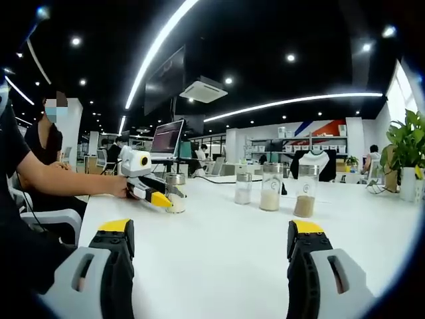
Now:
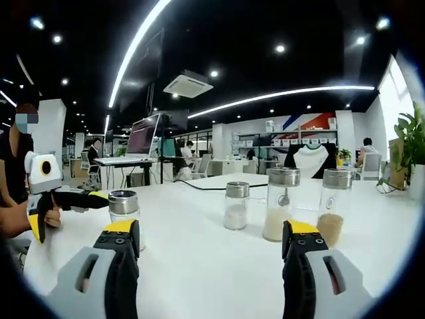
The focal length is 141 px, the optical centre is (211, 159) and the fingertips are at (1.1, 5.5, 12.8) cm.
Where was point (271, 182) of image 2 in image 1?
[265, 171]
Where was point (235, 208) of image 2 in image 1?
[242, 190]
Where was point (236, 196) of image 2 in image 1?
[242, 180]
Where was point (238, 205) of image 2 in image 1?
[244, 188]
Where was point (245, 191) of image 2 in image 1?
[249, 177]
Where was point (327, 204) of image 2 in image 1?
[304, 188]
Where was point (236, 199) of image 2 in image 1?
[243, 182]
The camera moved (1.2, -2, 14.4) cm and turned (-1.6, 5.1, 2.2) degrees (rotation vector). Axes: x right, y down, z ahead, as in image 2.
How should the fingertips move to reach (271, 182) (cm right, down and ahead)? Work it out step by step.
Match in image 1: (265, 171)
Lens distortion: small
Corrected for the turn = (265, 171) rotated by (1.6, -5.1, -2.2) degrees = (251, 165)
Disparity in x = 251 - 271 = -20 px
Pixels from centre = 251 - 211 = 40 px
Depth = (focal length * move right - pixels from centre * move ahead) / disparity = (141 * 1.2 - 40 * 14.4) / (-20) = (169.2 - 576) / (-20) = -406.8 / (-20) = 20.3 cm
Right of the camera: about 9.5 cm
Down from the camera: about 3.6 cm
From the fingertips = (right, down, depth) - fingertips = (9.5, 3.6, 20.3) - (1.1, 5.5, 12.8) = (8.4, -1.9, 7.5) cm
Between the fingers? no
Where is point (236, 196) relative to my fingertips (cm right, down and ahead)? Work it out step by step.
Match in image 1: (242, 180)
Lens distortion: small
Corrected for the turn = (242, 180) rotated by (1.6, -5.1, -2.2) degrees = (230, 175)
Disparity in y = 175 - 196 = -21 px
Pixels from centre = 175 - 159 = 16 px
Depth = (focal length * move down - pixels from centre * move ahead) / disparity = (141 * (-2) - 16 * 14.4) / (-21) = (-282 - 230.4) / (-21) = -512.4 / (-21) = 24.4 cm
Right of the camera: about 4.5 cm
Down from the camera: about 6.6 cm
From the fingertips = (right, down, depth) - fingertips = (4.5, 6.6, 24.4) - (1.1, 5.5, 12.8) = (3.4, 1.1, 11.6) cm
Between the fingers? no
